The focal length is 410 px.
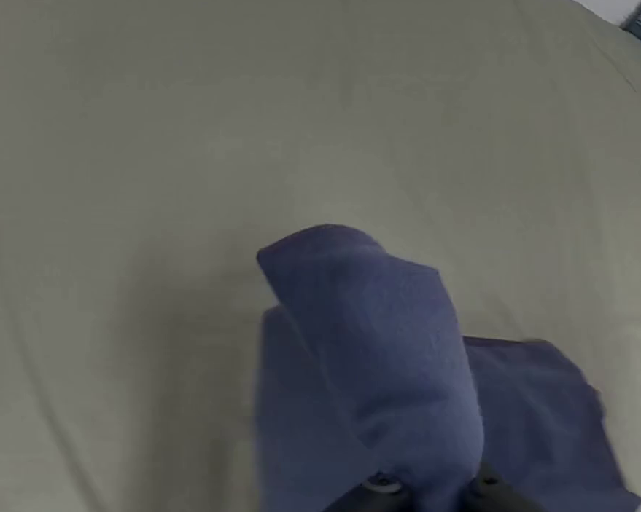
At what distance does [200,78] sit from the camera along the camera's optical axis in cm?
37.1

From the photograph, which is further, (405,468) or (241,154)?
(241,154)

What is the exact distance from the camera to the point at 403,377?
0.325 feet

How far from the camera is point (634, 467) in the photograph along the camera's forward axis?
25.0 centimetres

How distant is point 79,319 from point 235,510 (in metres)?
0.156

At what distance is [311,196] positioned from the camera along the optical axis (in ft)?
1.071

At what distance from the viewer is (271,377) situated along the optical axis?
24.4 centimetres

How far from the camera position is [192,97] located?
357 mm

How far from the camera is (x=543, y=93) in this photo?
479 millimetres

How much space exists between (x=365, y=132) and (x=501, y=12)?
0.457m

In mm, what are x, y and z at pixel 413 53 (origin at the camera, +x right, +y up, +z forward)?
(99, 245, 453)

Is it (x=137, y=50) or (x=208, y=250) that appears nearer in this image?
(x=208, y=250)

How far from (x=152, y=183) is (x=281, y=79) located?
0.164 meters

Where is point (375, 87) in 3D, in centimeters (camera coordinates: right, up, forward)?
(5.0, 17.5, 40.6)

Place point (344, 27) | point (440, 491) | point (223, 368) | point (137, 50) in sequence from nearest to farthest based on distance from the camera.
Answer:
point (440, 491)
point (223, 368)
point (137, 50)
point (344, 27)

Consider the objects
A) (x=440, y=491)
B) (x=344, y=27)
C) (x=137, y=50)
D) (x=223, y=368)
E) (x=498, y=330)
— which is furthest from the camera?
(x=344, y=27)

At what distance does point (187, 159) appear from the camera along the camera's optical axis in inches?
12.79

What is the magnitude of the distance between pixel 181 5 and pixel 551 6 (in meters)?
0.737

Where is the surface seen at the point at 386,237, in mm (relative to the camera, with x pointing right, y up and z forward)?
(51, 14, 320)

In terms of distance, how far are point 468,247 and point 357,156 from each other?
12.5 centimetres

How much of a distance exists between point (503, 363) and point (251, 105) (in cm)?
30.5

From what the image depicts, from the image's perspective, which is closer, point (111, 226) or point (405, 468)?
point (405, 468)

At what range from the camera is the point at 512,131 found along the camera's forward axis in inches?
16.49
